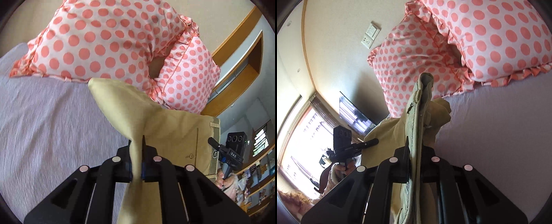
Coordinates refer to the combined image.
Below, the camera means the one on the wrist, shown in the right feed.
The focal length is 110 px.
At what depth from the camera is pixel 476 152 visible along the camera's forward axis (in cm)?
15.8

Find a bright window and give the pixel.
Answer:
(299,137)

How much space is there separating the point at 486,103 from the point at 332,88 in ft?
6.126

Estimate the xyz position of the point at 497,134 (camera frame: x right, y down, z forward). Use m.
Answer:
(0.150, 0.041, 0.145)

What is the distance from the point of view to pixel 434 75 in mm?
368

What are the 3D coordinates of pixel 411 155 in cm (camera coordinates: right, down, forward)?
(-0.2, 3.7, 8.4)

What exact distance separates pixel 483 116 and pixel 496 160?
0.105 m

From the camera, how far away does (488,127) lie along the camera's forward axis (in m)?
0.169

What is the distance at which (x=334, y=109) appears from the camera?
2588 millimetres

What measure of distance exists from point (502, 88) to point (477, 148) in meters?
0.167

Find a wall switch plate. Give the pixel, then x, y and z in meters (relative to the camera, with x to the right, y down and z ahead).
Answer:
(370, 34), at (-0.250, -0.444, 0.452)

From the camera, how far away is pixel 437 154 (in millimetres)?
224

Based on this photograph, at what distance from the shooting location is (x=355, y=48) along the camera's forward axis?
57.0cm

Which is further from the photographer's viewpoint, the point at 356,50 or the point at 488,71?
the point at 356,50

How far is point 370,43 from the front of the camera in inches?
20.06

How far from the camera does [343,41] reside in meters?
0.544

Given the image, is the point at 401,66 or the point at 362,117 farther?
the point at 362,117

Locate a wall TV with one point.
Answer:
(354, 115)

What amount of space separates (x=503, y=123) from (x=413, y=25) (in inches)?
16.73

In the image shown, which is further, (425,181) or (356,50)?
(356,50)
